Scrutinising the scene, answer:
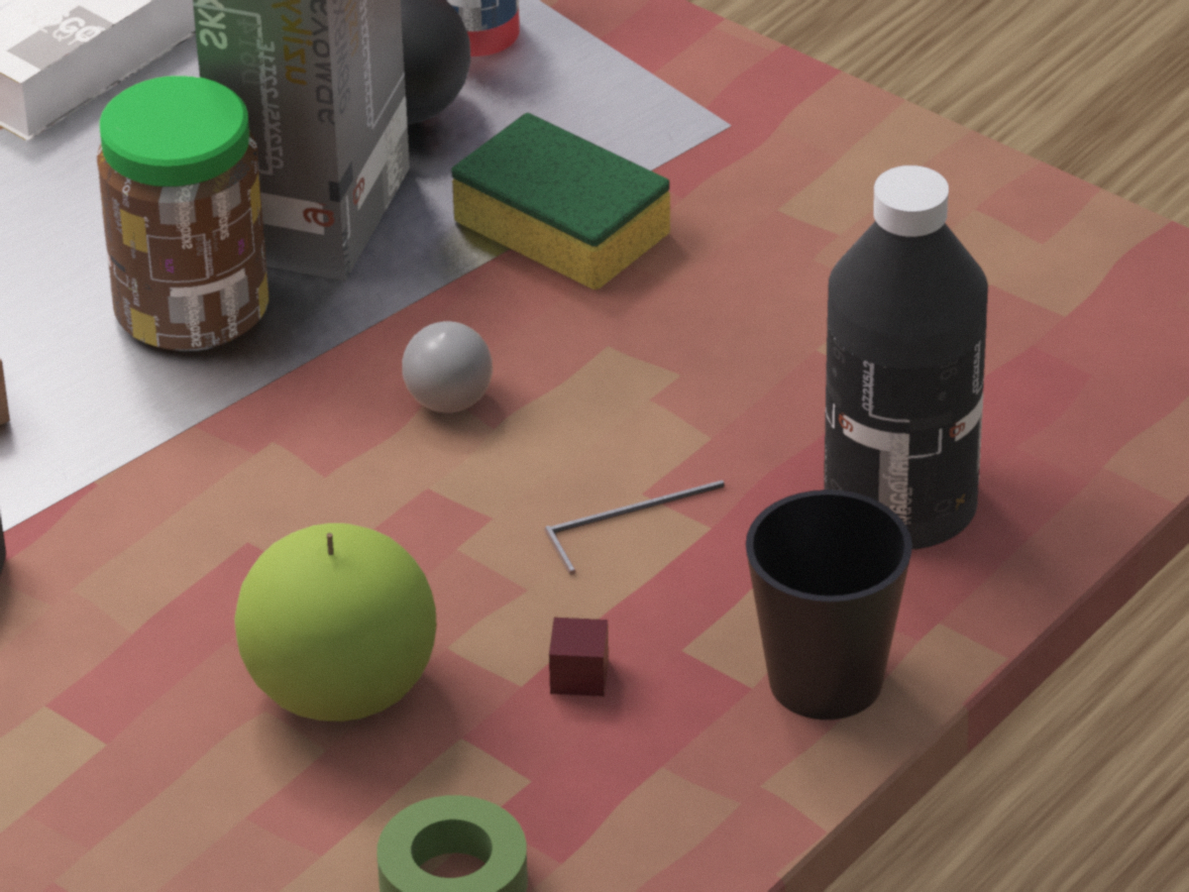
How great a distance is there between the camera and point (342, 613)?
1843mm

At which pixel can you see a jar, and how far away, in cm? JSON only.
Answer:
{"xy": [182, 213], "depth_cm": 201.4}

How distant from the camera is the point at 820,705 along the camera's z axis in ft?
6.172

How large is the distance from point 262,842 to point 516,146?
42.4 cm

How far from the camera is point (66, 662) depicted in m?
1.922

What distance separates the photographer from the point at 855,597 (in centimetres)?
183.3

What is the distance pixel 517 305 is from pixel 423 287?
4.5 cm

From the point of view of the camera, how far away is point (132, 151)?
6.580 ft

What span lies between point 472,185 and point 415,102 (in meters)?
0.069

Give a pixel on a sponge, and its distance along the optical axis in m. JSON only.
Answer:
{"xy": [561, 200], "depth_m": 2.099}

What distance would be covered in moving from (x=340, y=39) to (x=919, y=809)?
0.968 meters

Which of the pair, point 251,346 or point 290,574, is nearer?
point 290,574

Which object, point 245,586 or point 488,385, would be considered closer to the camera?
point 245,586

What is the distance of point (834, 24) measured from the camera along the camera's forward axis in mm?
3481

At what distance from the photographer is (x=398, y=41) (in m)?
2.117

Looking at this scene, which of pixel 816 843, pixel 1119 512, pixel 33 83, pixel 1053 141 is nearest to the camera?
pixel 816 843

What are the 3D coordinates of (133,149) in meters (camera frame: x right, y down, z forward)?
(-0.200, -0.128, 2.007)

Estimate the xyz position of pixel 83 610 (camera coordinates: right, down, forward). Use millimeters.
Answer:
(-214, 69, 1946)

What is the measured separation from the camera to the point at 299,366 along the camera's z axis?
206.3 cm
